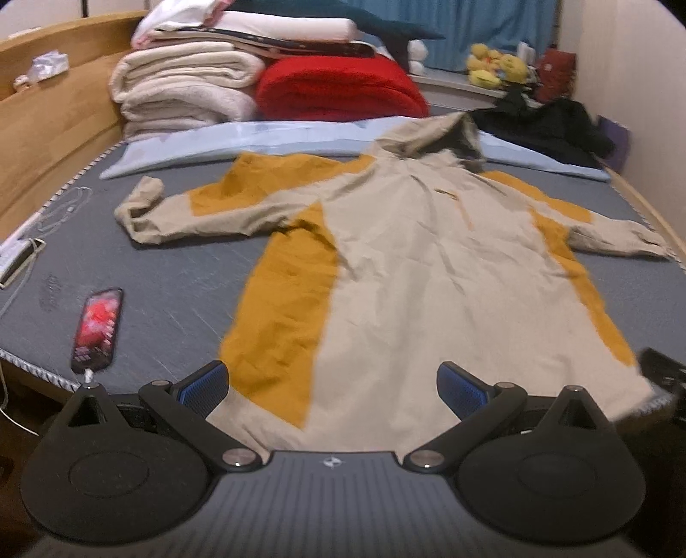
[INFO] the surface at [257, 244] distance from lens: 43 centimetres
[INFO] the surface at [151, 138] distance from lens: 91 centimetres
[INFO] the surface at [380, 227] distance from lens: 45 centimetres
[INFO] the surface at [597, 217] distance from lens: 61 centimetres
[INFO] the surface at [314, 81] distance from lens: 83 centimetres
